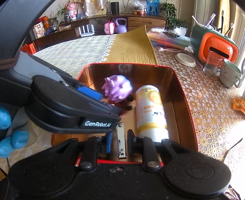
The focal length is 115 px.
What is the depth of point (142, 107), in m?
0.16
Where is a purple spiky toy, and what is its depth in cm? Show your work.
Pixel: (118, 90)
Endpoints: (111, 75), (123, 100)
Apparent size = sqrt((123 - 111)^2 + (100 - 75)^2) = 28 px
Real size ≈ 4.8 cm
Distance from the camera = focal length * real size / apparent size = 115 * 4.8 / 28 = 19.7 cm
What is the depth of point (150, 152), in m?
0.07
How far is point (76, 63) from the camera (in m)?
0.35
